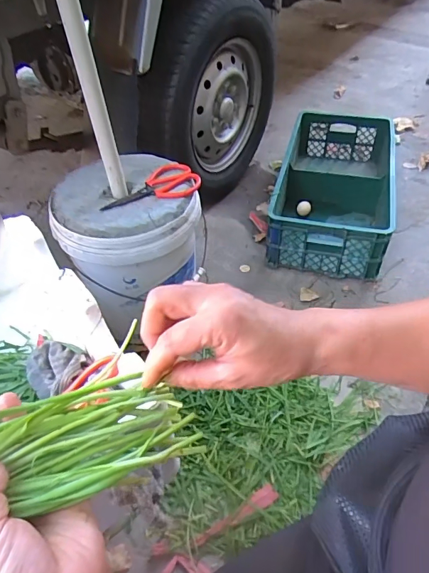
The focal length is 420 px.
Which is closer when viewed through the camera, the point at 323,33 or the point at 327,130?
the point at 327,130

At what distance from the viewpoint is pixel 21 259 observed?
675 millimetres

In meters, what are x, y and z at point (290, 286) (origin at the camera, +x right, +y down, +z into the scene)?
(0.207, 0.001, 1.148)

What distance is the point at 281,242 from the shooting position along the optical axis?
1.146m

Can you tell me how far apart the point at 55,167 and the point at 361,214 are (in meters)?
1.144

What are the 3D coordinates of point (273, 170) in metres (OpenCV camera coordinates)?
(0.218, -0.424, 1.539)

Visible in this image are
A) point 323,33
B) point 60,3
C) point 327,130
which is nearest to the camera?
point 60,3

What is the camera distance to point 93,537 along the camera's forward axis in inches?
10.18

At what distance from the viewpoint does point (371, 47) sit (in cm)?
228.1

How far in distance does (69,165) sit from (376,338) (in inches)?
62.88

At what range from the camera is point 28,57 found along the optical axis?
4.834 ft

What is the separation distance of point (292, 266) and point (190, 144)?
0.449 m

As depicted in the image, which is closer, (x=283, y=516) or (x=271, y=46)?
(x=283, y=516)

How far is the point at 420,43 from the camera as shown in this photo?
7.671 ft

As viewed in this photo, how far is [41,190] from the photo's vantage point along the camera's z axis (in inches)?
60.79

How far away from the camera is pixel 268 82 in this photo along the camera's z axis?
55.36 inches

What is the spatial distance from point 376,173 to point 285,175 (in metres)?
0.496

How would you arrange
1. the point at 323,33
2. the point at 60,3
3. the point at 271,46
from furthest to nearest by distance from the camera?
the point at 323,33 → the point at 271,46 → the point at 60,3

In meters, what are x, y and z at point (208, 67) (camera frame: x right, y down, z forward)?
(-0.016, -0.592, 1.131)

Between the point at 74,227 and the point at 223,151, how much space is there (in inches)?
27.64

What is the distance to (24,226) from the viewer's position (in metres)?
0.648

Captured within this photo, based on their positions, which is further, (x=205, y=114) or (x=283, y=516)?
(x=205, y=114)

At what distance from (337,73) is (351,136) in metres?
0.774
